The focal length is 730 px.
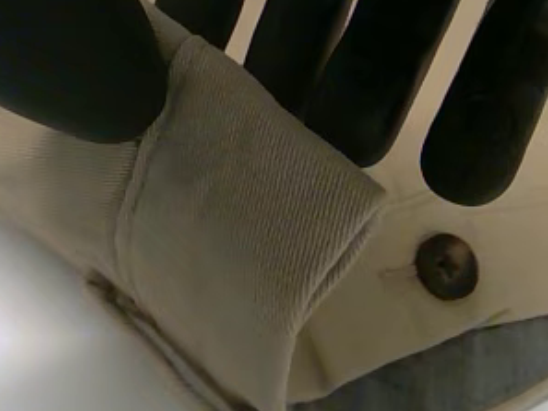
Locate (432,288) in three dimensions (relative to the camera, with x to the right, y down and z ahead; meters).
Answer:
(0.043, 0.023, 0.203)

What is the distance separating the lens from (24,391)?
0.157 metres

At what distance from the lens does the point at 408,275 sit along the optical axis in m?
0.205

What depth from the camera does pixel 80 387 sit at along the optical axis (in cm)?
16.1

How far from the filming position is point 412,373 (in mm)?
188

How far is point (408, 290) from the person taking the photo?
0.202m

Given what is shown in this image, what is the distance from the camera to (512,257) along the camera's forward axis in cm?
22.1

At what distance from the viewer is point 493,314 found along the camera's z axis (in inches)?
8.11

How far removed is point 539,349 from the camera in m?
0.203

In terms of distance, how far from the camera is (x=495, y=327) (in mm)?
205
